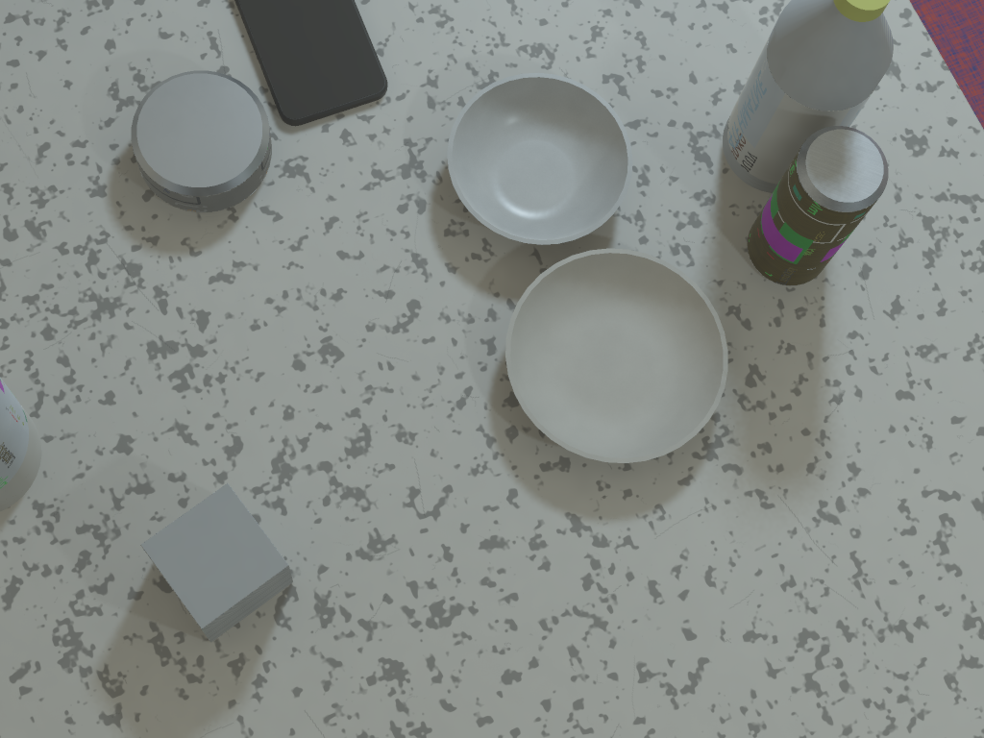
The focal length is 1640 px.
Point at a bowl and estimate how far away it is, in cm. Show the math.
Pixel: (616, 356)
Edges: (505, 355), (727, 355)
Size in the image = 727 - 505 = 222 px
Physical size ≈ 13.6 cm
Distance = focal length * physical size / size in the image = 1640 * 13.6 / 222 = 100.5 cm
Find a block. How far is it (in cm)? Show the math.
Pixel: (218, 562)
Edges: (184, 514), (254, 609)
Size in the image = sqrt((254 - 184)^2 + (609 - 514)^2) = 118 px
Physical size ≈ 7.0 cm
Distance = focal length * physical size / size in the image = 1640 * 7.0 / 118 = 97.3 cm
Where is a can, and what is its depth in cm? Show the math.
Pixel: (202, 141)
Edges: (190, 71), (213, 211)
Size in the image = sqrt((213 - 190)^2 + (211 - 71)^2) = 142 px
Physical size ≈ 8.9 cm
Distance = focal length * physical size / size in the image = 1640 * 8.9 / 142 = 102.8 cm
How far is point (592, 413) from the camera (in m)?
1.01
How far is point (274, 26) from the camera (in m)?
1.06
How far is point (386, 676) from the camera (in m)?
0.96
